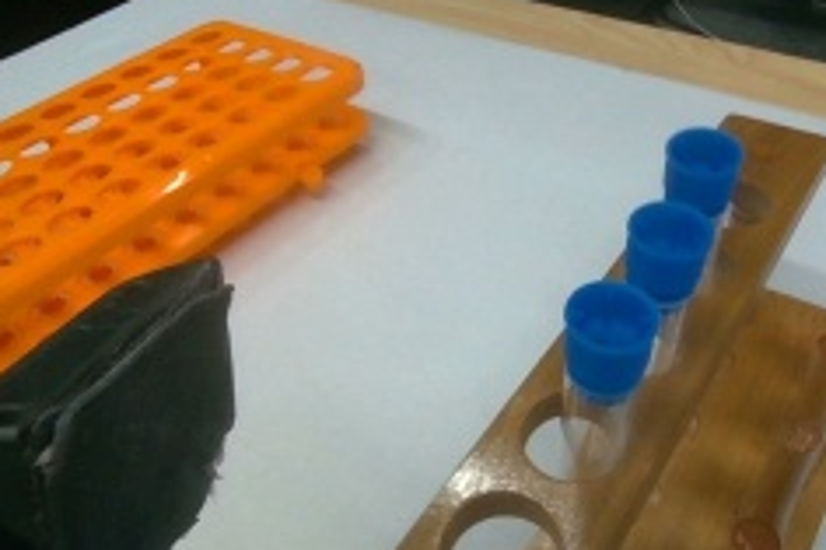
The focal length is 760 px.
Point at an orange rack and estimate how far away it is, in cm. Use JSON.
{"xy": [106, 183], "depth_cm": 31.6}
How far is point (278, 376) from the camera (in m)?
0.293
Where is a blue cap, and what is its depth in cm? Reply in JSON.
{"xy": [610, 317], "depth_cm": 13.5}
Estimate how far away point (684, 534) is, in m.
0.216
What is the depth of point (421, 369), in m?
0.289
